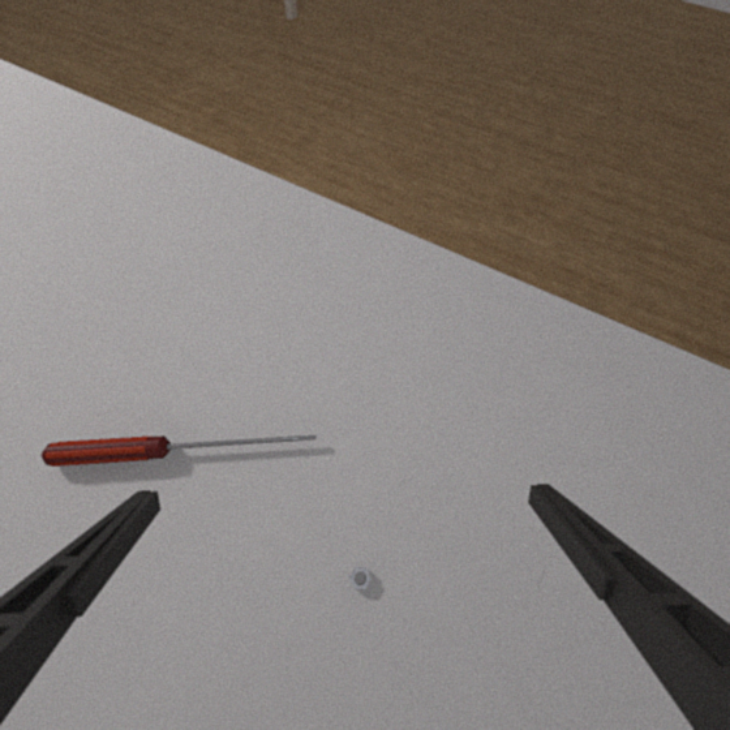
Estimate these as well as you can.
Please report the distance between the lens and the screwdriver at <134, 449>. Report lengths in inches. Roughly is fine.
8

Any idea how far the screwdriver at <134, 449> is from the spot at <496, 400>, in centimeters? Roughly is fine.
22

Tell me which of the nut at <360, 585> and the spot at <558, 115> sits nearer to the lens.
nut at <360, 585>

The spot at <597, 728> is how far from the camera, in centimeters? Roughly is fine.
17

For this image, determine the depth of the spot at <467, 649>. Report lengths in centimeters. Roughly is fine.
18

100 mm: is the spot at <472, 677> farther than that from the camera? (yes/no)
yes

